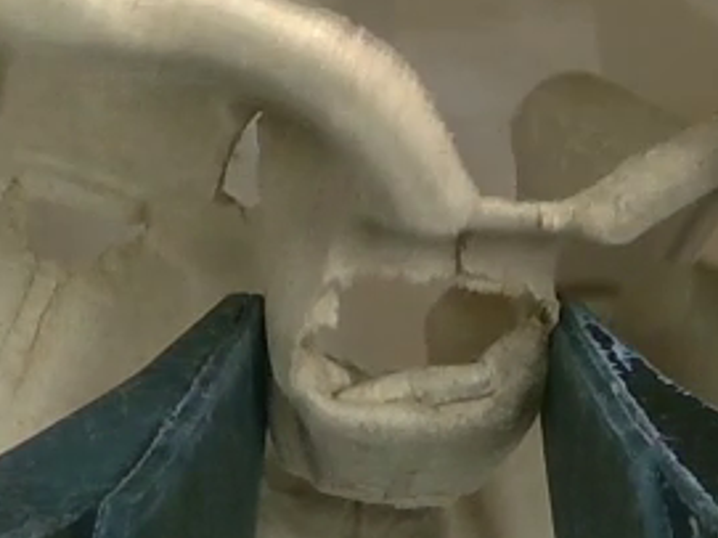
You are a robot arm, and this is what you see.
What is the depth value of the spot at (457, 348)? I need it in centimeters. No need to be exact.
Estimated at 13 cm.

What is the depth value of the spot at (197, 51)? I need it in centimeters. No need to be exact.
Estimated at 10 cm.

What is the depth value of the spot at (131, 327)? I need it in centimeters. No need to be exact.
Estimated at 16 cm.

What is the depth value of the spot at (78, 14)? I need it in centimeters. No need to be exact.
Estimated at 9 cm.

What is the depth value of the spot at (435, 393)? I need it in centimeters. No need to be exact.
Estimated at 13 cm.

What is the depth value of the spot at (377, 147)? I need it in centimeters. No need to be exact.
Estimated at 11 cm.

